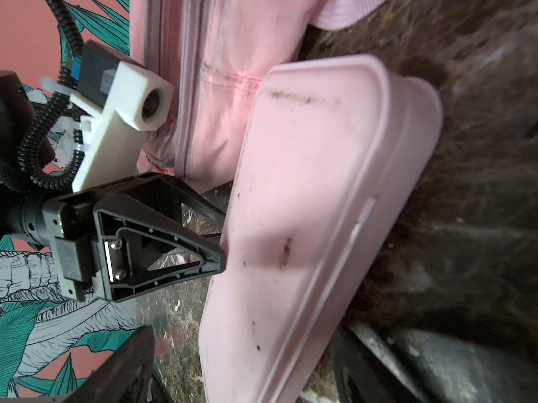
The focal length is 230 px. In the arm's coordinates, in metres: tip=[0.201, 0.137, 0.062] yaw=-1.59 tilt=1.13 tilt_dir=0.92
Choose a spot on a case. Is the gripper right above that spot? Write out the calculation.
Case: at (303, 209)
Going straight down, the gripper lands at: (320, 315)
Gap right in the image: about 0.028 m (measured parallel to the ground, though from here the point appears left of the landing spot)
Gap up in the image: about 0.049 m
Image right, in the arm's axes = (cos(yaw), sin(yaw)) = (cos(-1.59), sin(-1.59)) = (-0.019, -1.000)
Image up, in the arm's axes = (-sin(yaw), cos(yaw)) = (1.000, -0.019)
Move = gap right * image right + gap up * image up = 0.028 * (-0.019, -1.000) + 0.049 * (1.000, -0.019) = (0.048, -0.029) m
Target = tip + move = (0.201, 0.137) + (0.048, -0.029) = (0.249, 0.108) m
Distance to move = sqrt(0.048^2 + (-0.029)^2) = 0.056 m
Lined up (within 0.02 m)? 0.056 >= 0.02, so no
